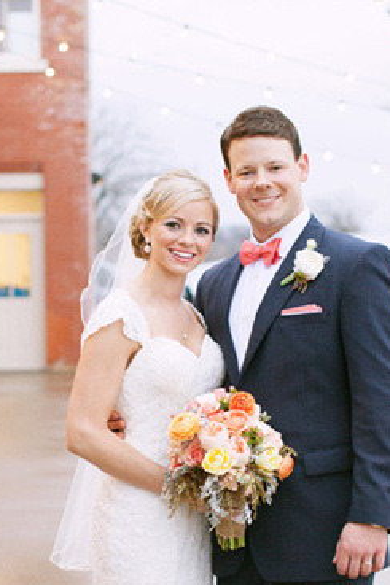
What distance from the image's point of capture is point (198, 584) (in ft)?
11.6

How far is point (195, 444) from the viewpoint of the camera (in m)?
3.26

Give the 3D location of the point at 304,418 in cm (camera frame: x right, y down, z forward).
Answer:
(27, 31, 339)

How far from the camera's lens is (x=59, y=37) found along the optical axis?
20949mm

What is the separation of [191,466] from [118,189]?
163 ft

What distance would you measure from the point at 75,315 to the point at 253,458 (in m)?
17.9

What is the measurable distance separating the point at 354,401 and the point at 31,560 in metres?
4.71

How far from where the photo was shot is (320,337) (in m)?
3.37

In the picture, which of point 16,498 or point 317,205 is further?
point 317,205

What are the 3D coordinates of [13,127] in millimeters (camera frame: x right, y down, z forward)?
(-2734, -2475, 21020)

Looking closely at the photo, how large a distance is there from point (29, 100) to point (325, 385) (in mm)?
18124

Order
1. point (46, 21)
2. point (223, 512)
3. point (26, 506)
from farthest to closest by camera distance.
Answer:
point (46, 21) > point (26, 506) > point (223, 512)

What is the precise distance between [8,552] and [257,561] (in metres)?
4.69

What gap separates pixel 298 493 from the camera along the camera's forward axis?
11.1 ft

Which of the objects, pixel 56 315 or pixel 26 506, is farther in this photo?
pixel 56 315

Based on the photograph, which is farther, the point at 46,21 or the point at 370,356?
the point at 46,21

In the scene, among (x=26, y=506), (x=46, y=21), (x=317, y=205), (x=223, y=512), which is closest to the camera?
(x=223, y=512)

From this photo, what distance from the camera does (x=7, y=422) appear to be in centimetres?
1453

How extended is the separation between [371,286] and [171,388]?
0.57 m

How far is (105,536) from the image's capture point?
354 centimetres

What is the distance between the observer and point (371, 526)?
328 centimetres

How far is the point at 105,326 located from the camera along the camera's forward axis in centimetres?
346

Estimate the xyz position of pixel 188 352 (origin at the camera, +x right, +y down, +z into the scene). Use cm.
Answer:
(-2, 15, 352)
